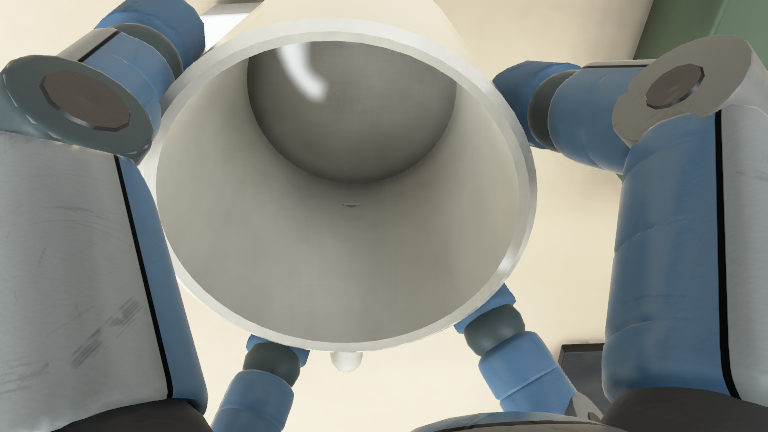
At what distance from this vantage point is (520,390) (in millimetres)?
134

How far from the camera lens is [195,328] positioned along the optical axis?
0.470m

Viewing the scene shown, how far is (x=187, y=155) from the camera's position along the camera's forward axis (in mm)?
122

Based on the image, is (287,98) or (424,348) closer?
(287,98)

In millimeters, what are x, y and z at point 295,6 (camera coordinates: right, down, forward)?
(-18, -43, 98)

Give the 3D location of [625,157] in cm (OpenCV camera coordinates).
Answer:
(4.3, -1.0, 8.5)

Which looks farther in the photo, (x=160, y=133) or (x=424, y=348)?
(x=424, y=348)

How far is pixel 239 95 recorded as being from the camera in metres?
0.168

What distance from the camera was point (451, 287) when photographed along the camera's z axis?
134mm

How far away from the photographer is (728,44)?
71 millimetres

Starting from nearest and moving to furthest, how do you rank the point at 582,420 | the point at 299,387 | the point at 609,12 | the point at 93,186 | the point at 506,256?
the point at 582,420 < the point at 93,186 < the point at 506,256 < the point at 609,12 < the point at 299,387

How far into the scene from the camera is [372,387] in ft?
1.709

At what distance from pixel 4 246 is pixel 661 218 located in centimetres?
8.0

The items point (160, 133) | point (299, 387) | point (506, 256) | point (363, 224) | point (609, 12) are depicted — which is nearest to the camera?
point (160, 133)

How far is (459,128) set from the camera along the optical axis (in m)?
0.172

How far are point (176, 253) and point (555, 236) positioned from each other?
0.352 metres

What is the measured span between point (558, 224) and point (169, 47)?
1.167ft

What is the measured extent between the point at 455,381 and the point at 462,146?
1.335ft

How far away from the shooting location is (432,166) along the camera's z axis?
0.185 metres

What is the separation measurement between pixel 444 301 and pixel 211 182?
7.5 centimetres

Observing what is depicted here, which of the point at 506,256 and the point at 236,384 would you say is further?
the point at 236,384

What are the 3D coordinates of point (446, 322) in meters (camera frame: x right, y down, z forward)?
(0.017, 0.029, 0.129)

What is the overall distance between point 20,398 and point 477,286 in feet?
0.324
